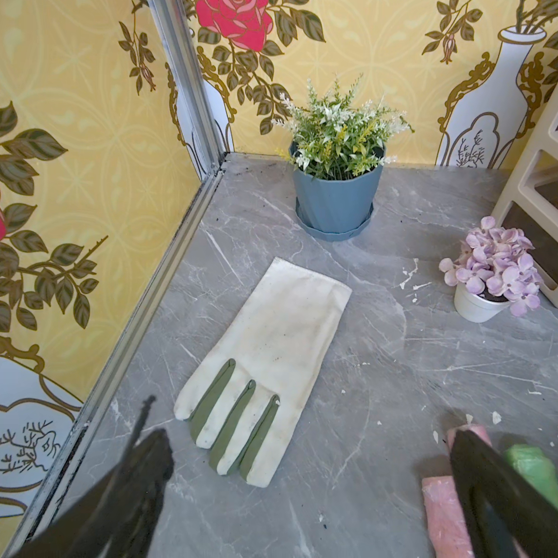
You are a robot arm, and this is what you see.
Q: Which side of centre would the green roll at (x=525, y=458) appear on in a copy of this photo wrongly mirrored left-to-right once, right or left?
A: Left.
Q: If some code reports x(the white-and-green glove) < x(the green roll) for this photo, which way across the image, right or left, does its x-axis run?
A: Right.
